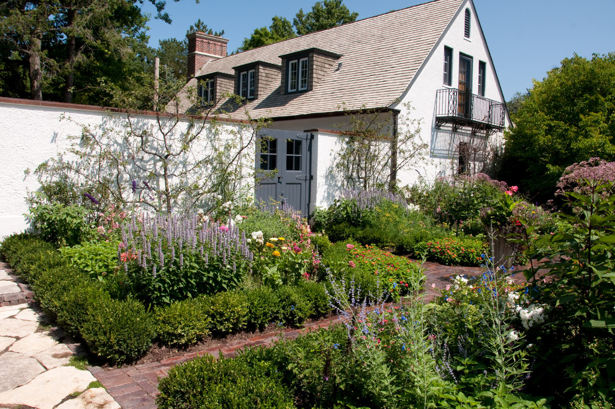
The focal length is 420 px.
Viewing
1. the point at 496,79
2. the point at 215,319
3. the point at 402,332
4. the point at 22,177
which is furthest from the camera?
the point at 496,79

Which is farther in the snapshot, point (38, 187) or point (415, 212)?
point (415, 212)

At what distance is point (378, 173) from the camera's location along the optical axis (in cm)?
1212

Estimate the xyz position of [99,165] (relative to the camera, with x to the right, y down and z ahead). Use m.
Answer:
(-3.59, -0.68, 7.31)

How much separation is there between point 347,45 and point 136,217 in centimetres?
1279

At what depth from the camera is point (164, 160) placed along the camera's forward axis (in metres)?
7.91

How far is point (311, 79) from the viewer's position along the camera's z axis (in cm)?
1543

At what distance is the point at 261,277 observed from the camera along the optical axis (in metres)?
5.20

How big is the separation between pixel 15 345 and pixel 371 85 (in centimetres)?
1183

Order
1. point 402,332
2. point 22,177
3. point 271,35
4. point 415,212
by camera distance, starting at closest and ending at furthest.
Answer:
point 402,332 → point 22,177 → point 415,212 → point 271,35

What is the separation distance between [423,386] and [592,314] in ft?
3.68

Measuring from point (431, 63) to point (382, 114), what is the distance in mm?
2669

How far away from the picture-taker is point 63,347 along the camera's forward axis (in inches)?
154

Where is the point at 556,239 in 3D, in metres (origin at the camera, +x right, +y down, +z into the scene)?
(1.59, 0.22, 2.71)

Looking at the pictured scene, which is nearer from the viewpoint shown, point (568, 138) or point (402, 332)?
point (402, 332)

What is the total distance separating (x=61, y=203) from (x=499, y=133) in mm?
15296

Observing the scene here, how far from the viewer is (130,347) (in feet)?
11.8

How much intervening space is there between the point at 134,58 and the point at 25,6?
552 centimetres

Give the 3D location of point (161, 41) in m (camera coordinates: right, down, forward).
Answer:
(-18.25, -20.26, 52.78)

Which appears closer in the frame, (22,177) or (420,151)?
(22,177)

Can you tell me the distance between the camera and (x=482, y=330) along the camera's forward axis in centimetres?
282

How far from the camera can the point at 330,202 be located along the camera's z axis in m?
11.1

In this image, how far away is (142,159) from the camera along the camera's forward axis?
7.79 metres
